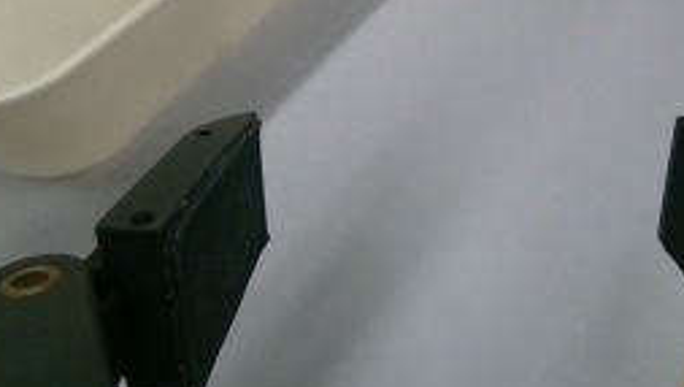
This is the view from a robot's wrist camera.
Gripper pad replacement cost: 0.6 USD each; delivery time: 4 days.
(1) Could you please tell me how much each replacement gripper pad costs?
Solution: Each replacement gripper pad costs 0.6 USD.
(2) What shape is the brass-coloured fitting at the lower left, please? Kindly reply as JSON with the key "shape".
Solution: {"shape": "ring"}
(3) Estimate depth: the point at [523, 71]. Use cm.
Solution: 18.5 cm.
(4) Measure the point at [569, 258] to the table @ [482, 63], straight line. Use cm.
Solution: 6.7 cm.
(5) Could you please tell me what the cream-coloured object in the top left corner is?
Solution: It looks like a tray or a similar open container, only partly in view.
(6) The point at [33, 106] — depth in cm?
Solution: 11.4 cm.
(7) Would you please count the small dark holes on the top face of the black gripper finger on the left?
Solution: Two holes
(8) please estimate depth for the table @ [482, 63]
Use cm.
Solution: 18.5 cm.
